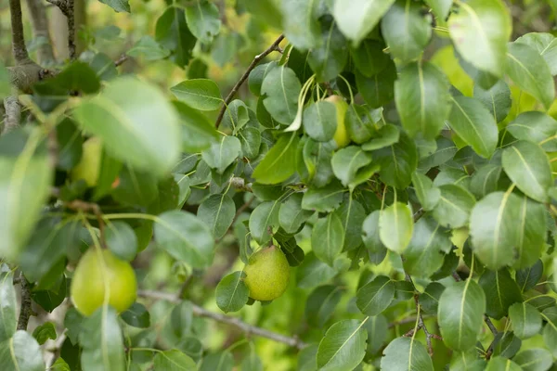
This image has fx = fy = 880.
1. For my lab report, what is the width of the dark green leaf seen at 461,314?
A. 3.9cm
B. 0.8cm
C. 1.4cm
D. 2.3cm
A.
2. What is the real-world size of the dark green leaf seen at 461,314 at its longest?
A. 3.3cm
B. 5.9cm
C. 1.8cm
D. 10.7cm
B.
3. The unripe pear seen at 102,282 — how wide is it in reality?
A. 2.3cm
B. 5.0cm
B.
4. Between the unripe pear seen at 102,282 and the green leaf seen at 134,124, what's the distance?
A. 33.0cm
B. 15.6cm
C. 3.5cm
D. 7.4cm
B.
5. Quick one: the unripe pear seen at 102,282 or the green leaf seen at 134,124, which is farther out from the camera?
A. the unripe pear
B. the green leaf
A.
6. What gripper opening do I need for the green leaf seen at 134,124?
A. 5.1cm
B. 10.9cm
A.
